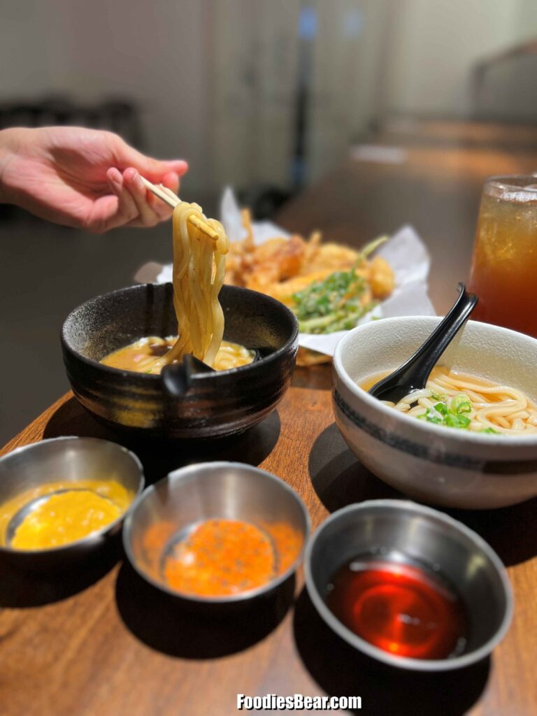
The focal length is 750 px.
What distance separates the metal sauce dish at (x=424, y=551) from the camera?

That's 370 mm.

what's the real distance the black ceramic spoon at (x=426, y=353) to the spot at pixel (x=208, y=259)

~152 mm

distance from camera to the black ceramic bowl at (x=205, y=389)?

396 mm, roughly.

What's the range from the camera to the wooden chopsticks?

That's 493 mm.

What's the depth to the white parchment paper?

It's 783 mm away.

